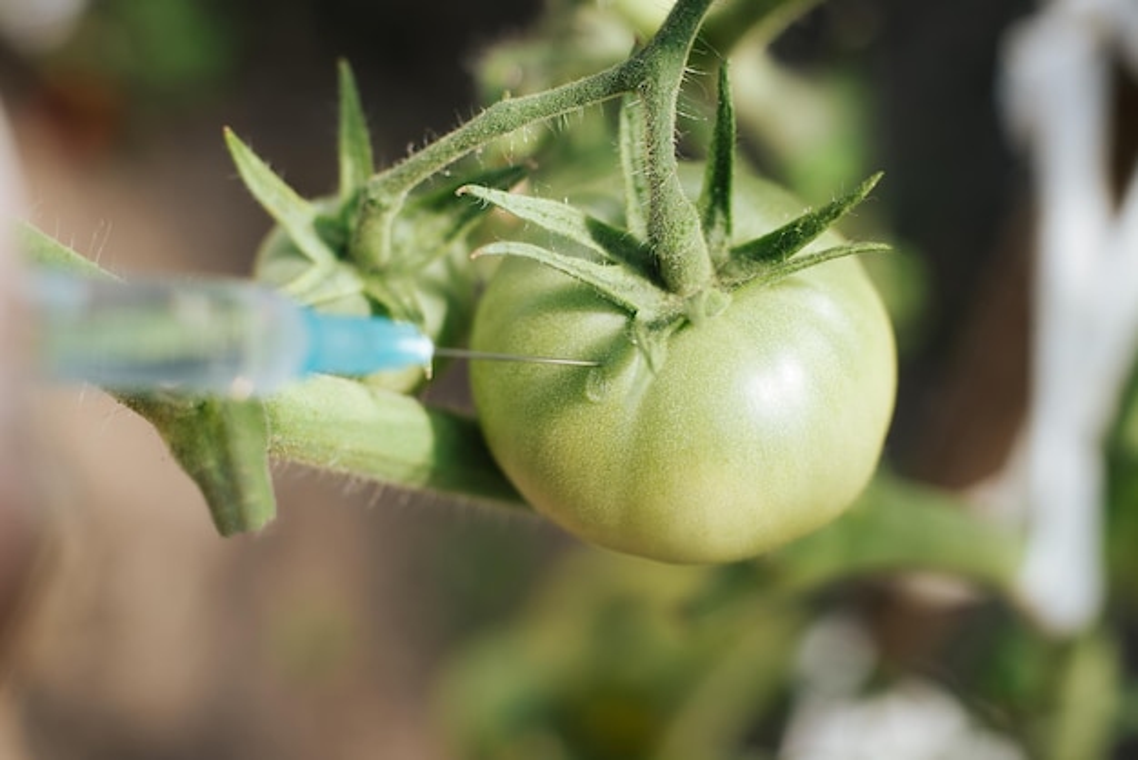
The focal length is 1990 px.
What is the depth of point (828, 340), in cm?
27.8
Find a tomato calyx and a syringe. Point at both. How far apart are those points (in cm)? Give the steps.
Tomato calyx: pixel (644, 260), depth ≈ 27.6 cm
Syringe: pixel (211, 339), depth ≈ 24.8 cm
Offset in the image plane ≈ 5.6 cm
Depth offset = 27.6 - 24.8 = 2.8 cm
Distance = √(offset in the image plane² + depth offset²) = √(5.6² + 2.8²) = 6.3 cm
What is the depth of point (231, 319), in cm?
24.9
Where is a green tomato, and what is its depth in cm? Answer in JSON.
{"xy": [693, 413], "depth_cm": 27.1}
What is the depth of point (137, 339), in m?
0.243
